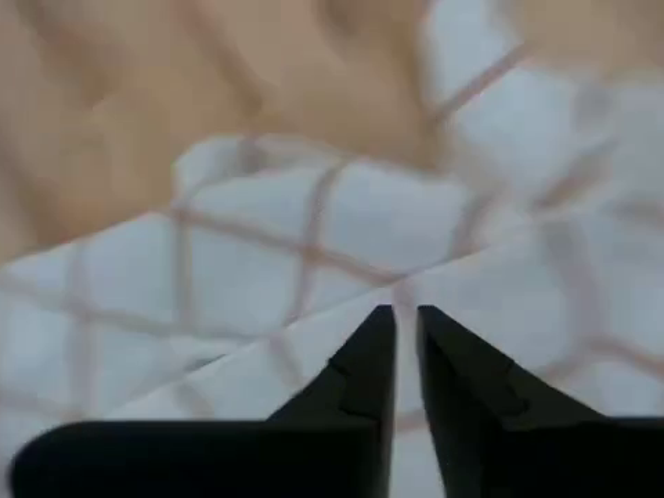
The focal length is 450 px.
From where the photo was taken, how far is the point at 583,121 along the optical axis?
0.608 ft

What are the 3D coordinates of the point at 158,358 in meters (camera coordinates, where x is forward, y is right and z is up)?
(0.222, -0.083, -0.053)

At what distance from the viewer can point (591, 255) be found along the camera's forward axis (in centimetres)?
17.9

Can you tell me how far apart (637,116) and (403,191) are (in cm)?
10.7

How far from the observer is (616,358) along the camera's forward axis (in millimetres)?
177

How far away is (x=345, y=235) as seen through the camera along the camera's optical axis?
180 millimetres

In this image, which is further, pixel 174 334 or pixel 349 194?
pixel 174 334

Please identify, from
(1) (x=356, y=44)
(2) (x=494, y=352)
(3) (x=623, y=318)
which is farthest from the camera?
(1) (x=356, y=44)

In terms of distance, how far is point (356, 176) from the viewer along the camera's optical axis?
176 mm

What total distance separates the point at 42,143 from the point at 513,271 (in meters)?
0.258

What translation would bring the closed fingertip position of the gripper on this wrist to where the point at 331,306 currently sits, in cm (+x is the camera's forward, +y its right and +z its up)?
(7.9, -1.9, -0.5)

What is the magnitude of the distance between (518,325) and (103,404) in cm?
20.4

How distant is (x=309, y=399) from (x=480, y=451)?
26 millimetres

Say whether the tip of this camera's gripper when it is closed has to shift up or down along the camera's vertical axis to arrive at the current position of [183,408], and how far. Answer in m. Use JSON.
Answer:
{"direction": "down", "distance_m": 0.055}

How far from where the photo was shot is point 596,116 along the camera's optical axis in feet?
0.603

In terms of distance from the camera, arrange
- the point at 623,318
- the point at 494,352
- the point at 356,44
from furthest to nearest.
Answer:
1. the point at 356,44
2. the point at 623,318
3. the point at 494,352

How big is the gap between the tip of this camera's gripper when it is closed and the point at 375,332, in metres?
0.025

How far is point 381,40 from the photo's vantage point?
0.211 meters

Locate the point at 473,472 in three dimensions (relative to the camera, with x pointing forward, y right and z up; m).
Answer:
(0.067, 0.022, -0.035)

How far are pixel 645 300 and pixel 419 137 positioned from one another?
11.9 centimetres

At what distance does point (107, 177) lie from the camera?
0.247 m

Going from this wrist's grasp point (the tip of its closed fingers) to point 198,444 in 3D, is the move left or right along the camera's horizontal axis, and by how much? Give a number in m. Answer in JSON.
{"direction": "left", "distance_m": 0.029}

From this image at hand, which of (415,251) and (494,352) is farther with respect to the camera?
(415,251)

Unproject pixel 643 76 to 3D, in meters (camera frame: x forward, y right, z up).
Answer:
(0.180, 0.133, 0.073)

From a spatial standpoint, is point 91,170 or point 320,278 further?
point 91,170

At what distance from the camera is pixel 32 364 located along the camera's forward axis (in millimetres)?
250

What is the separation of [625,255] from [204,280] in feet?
0.593
